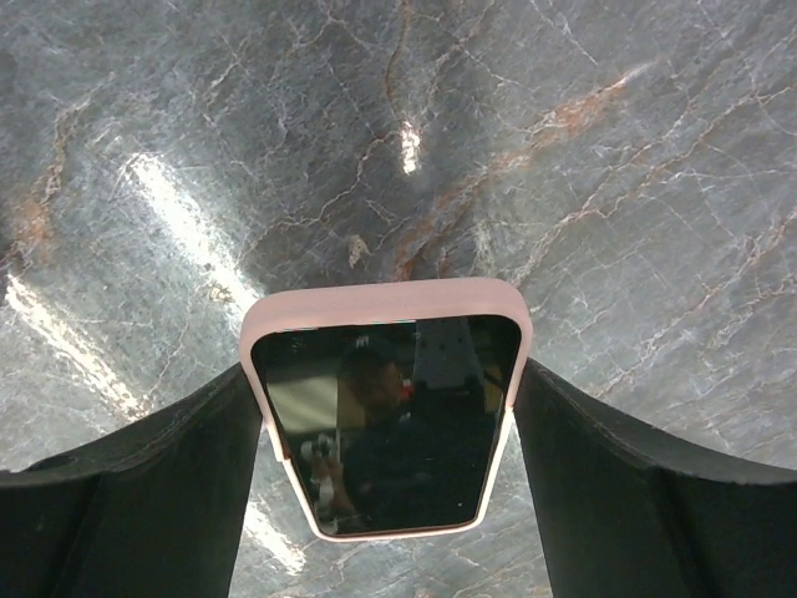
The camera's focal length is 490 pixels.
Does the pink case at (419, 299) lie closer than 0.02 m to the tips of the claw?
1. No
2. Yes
1
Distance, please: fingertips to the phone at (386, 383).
1.6 cm
